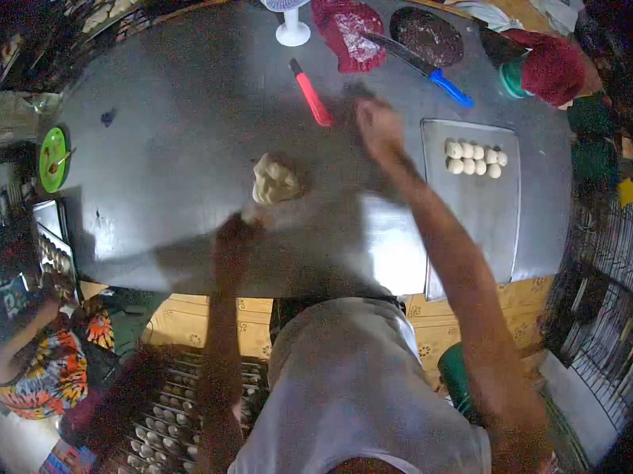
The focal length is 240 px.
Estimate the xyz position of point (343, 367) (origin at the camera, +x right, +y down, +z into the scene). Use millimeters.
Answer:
(47, 218, 363)

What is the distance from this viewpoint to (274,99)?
455 mm

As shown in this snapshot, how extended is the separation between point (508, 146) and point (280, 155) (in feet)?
1.958

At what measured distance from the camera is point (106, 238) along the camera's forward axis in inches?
20.61

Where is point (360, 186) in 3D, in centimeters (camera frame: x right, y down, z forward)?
(9.4, -10.9, 50.7)

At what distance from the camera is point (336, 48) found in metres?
0.429

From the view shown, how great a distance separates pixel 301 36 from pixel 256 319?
155.7 centimetres

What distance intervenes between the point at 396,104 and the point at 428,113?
0.259 ft

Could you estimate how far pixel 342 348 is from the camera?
406 millimetres

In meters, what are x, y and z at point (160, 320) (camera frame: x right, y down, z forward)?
(-1.250, 0.677, 1.579)

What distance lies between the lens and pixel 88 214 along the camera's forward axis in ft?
1.652

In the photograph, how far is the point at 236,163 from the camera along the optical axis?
1.586 ft

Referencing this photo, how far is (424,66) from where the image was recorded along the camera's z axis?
40.8cm

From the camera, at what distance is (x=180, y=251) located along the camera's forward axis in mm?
536

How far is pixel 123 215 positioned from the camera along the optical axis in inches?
20.19
